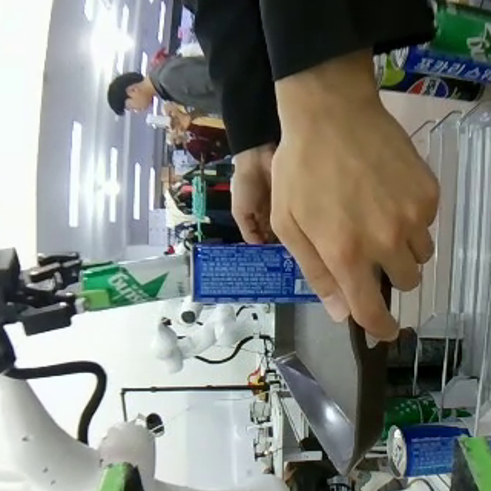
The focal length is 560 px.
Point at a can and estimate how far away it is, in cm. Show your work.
Position in the image: (421, 448)
Edges: (426, 425), (431, 474)
Apparent span = sqrt((431 - 426)**2 + (474 - 425)**2) = 49 px
Actual span ~ 4.7 cm
Distance from the camera = focal length * actual span / apparent span = 560 * 4.7 / 49 = 53.7 cm
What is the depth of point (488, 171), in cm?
60.2
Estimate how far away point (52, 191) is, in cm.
410.6
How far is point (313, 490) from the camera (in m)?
3.225
